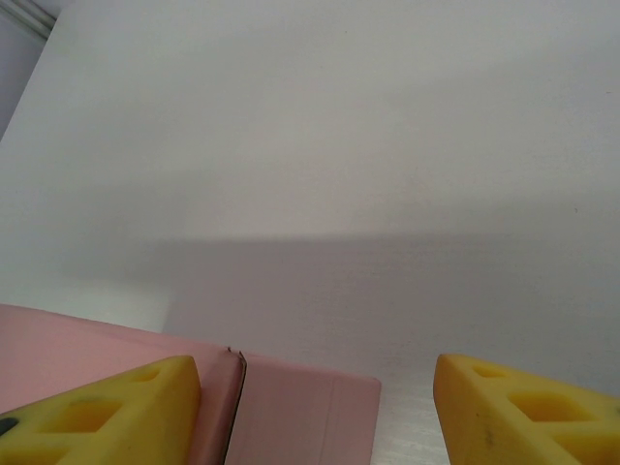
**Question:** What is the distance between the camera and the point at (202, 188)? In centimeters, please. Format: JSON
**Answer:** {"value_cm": 27.7}

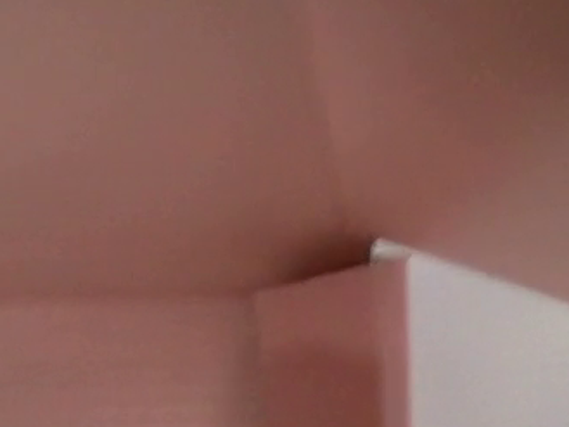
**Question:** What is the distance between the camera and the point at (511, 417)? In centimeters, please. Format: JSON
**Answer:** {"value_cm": 20.4}

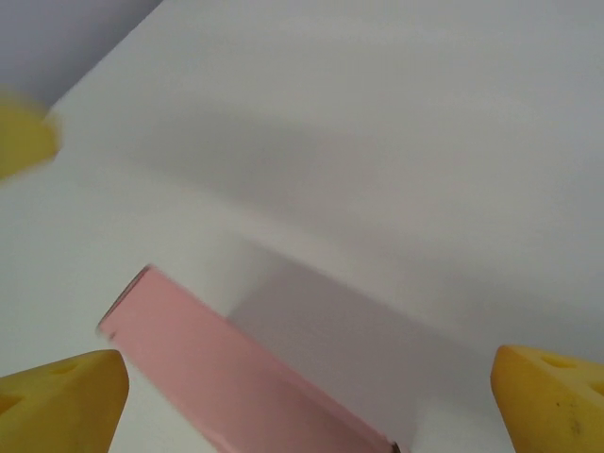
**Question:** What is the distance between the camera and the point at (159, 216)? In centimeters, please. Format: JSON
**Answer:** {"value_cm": 35.6}

